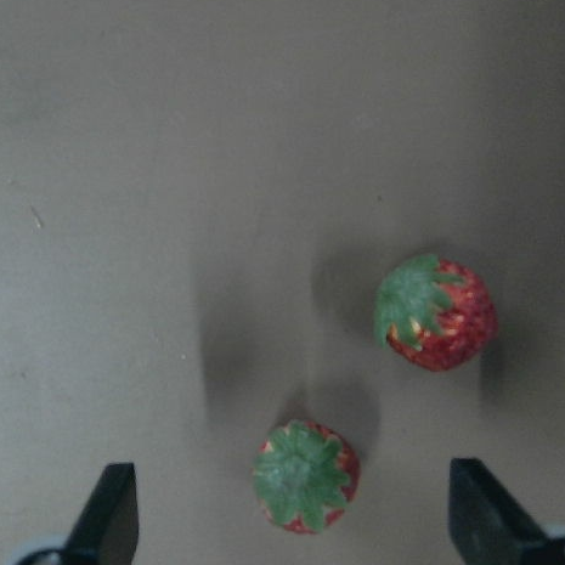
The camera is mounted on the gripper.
Query: What's the offset between my fingertips and the strawberry at (435, 315), per axis of my own frame?
1) 0.037 metres to the right, 0.048 metres up and 0.008 metres back 2) 0.037 metres to the left, 0.048 metres up and 0.008 metres back 3) 0.037 metres to the right, 0.048 metres down and 0.008 metres back 4) 0.037 metres to the left, 0.048 metres down and 0.008 metres back
Result: 1
